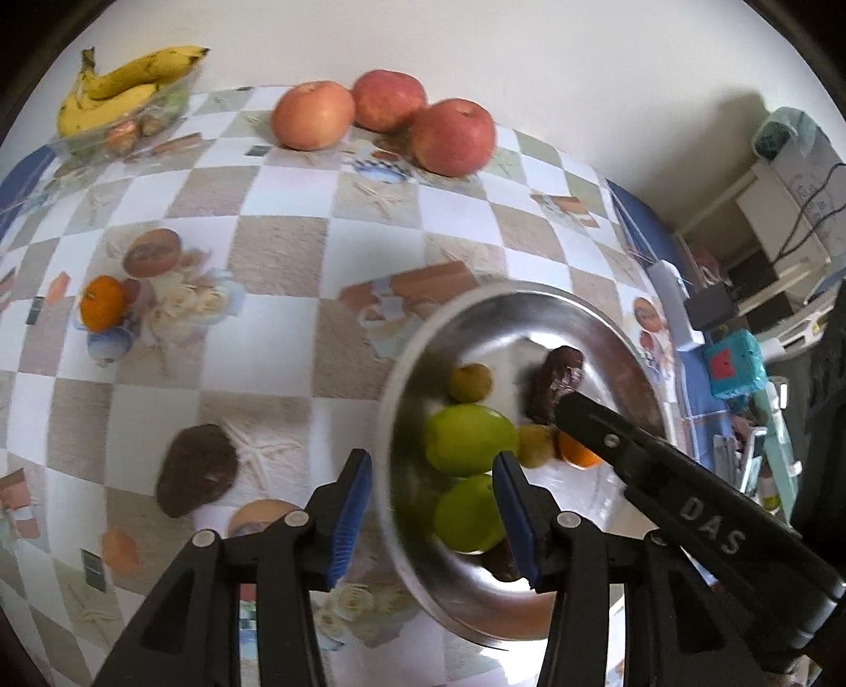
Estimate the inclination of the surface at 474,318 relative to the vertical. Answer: 34°
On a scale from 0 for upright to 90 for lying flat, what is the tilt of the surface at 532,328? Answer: 43°
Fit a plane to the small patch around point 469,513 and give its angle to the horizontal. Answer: 33°
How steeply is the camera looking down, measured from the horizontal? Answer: 63°
